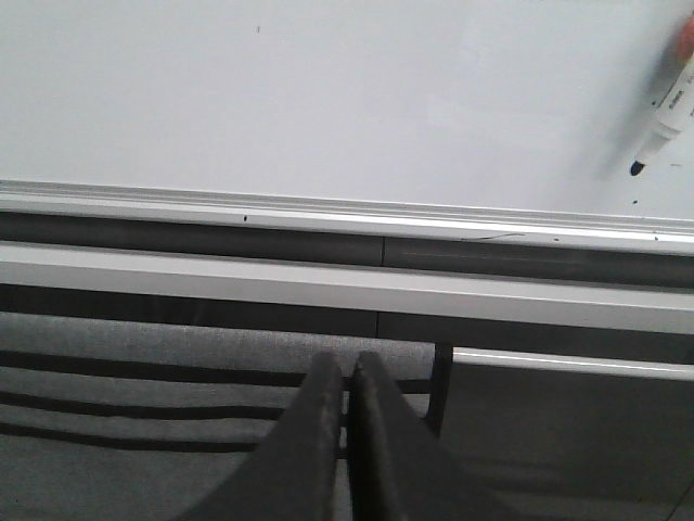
The gripper is lined up with the marker at (666, 110) once it moves 14 cm right and 4 cm up.
Projected onto the approach axis, the distance from the fingertips to the marker at (666, 110) comes to 14 cm.
